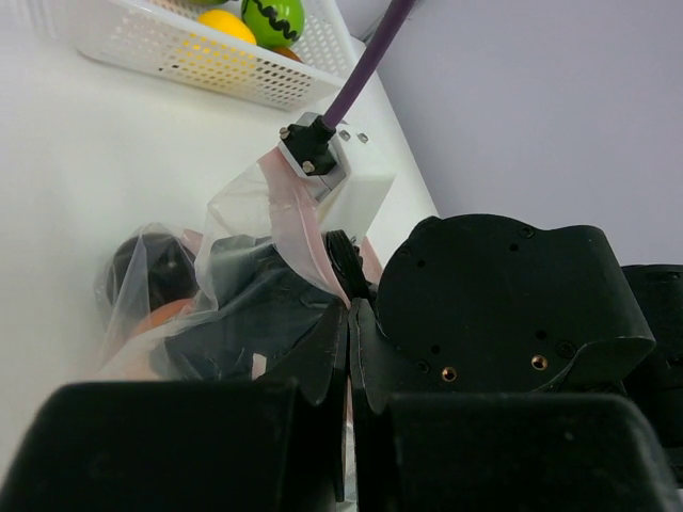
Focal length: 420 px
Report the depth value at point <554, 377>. 10.0 centimeters.
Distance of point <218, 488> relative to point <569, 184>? 73.3 centimeters.
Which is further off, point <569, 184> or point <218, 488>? Point <569, 184>.
